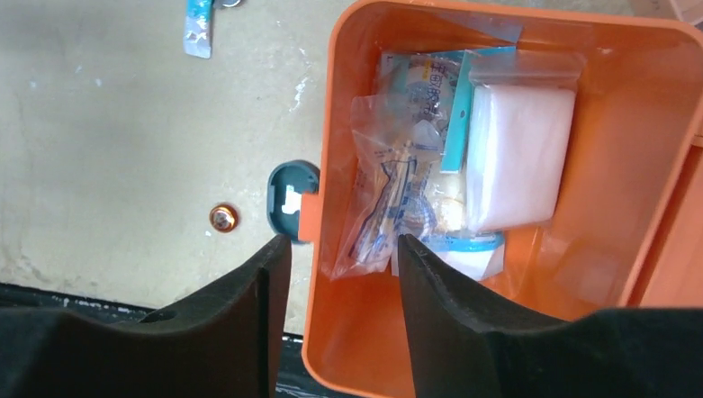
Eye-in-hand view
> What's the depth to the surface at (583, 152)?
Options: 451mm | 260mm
260mm
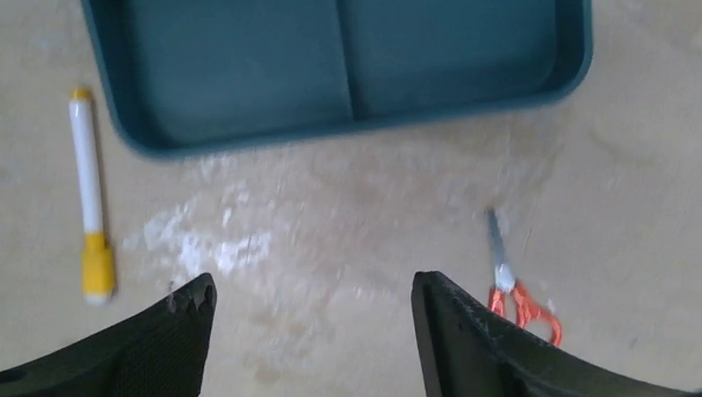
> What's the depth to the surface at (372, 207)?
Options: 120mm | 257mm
257mm
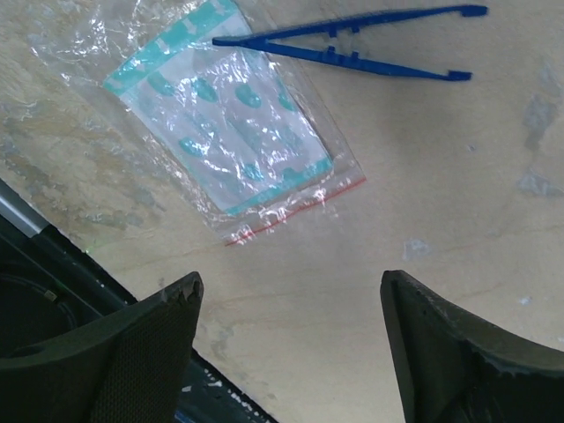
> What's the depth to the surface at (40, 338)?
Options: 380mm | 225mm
225mm
